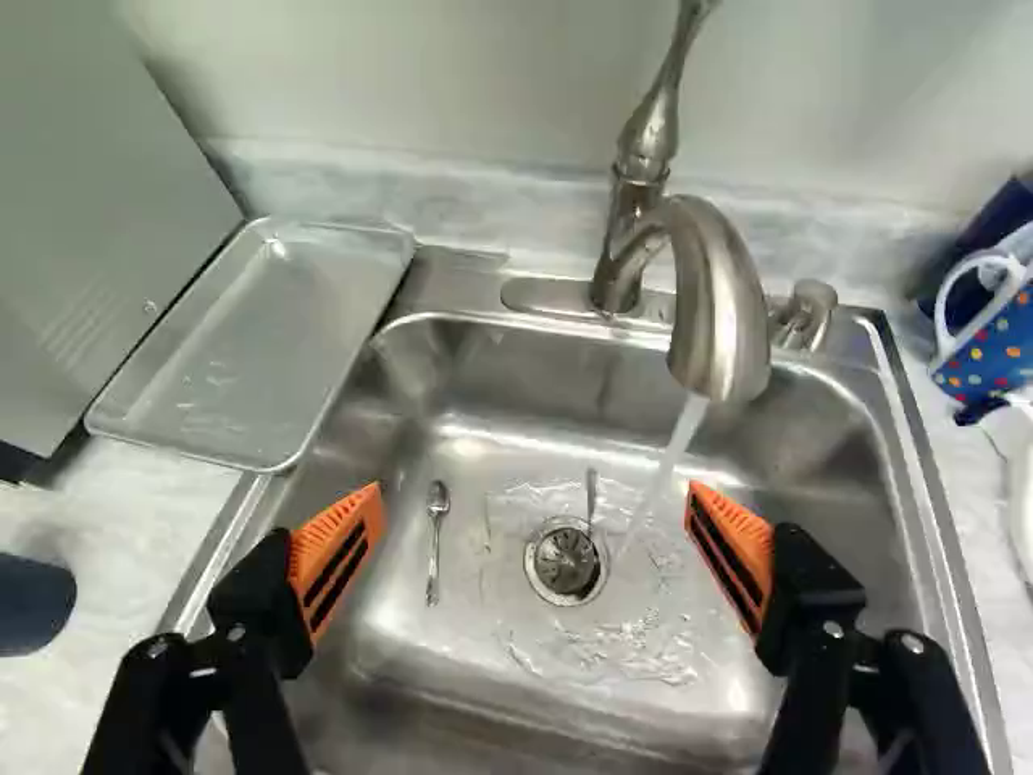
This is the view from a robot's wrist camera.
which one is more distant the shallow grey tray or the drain the drain
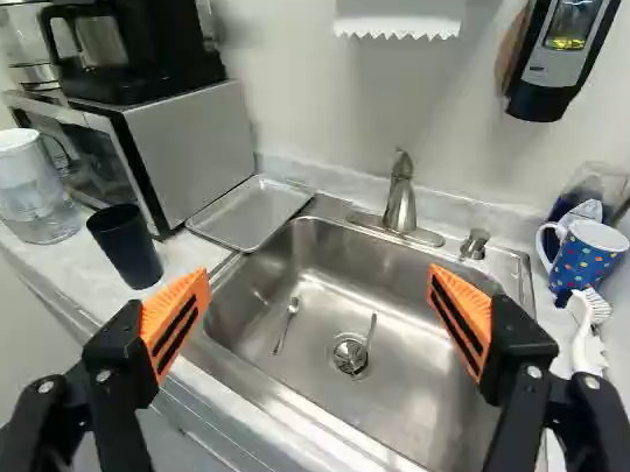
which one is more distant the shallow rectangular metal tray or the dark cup the shallow rectangular metal tray
